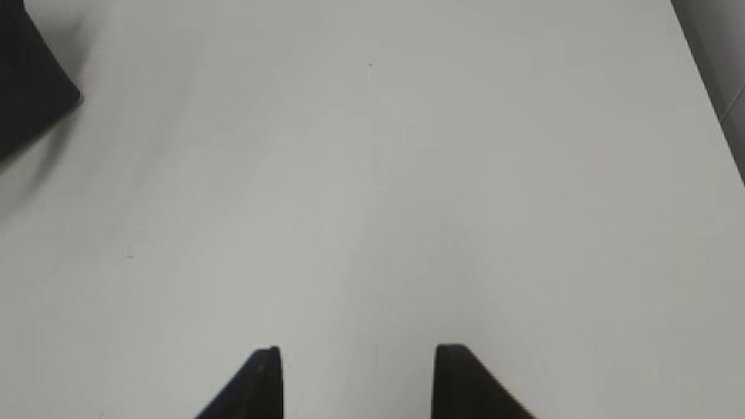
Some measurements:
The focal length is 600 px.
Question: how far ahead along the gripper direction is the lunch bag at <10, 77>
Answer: 32.9 cm.

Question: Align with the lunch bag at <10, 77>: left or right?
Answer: Should be left.

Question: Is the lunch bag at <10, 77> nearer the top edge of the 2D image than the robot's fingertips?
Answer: Yes.

